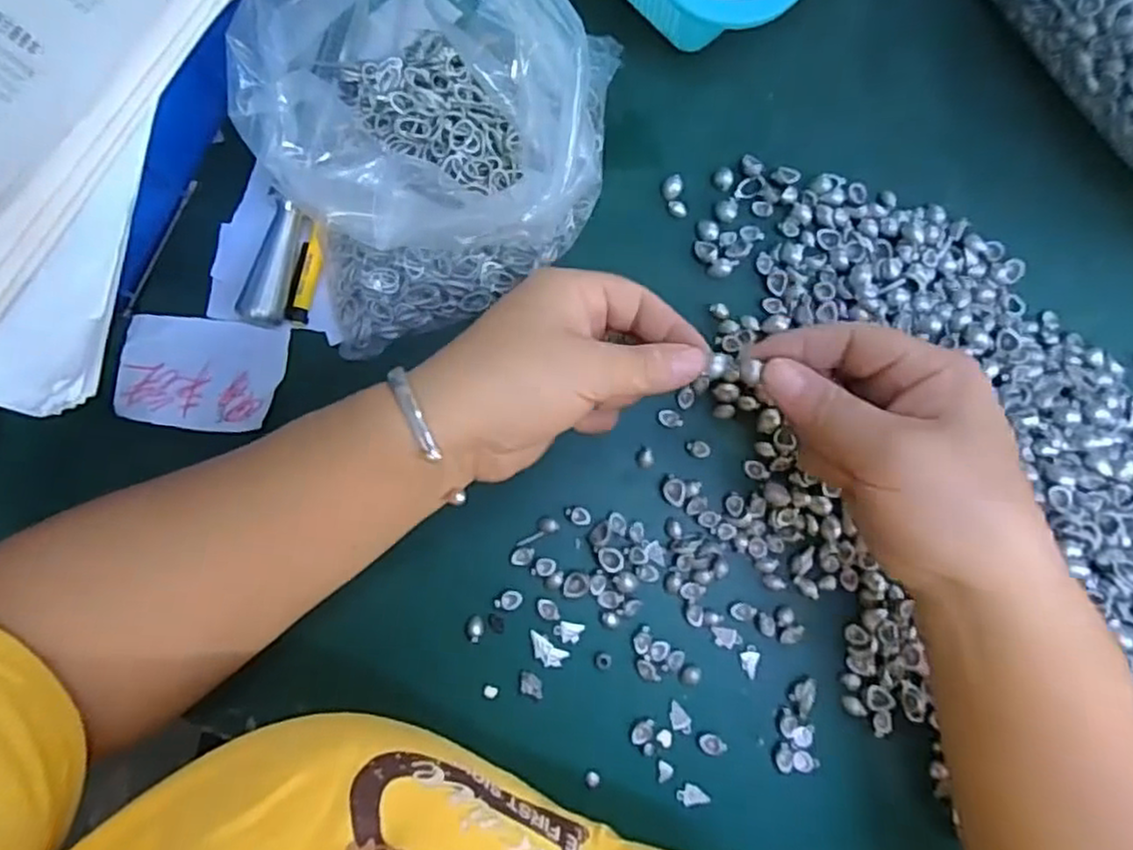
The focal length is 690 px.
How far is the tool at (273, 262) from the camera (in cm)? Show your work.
Edges: (302, 212), (256, 326)
Physical size parallel to the image plane ≈ 5.9 cm
Apparent size = sqrt((302 - 256)^2 + (326 - 212)^2) = 123 px
Depth = focal length * physical size / apparent size = 690 * 5.9 / 123 = 33.1 cm
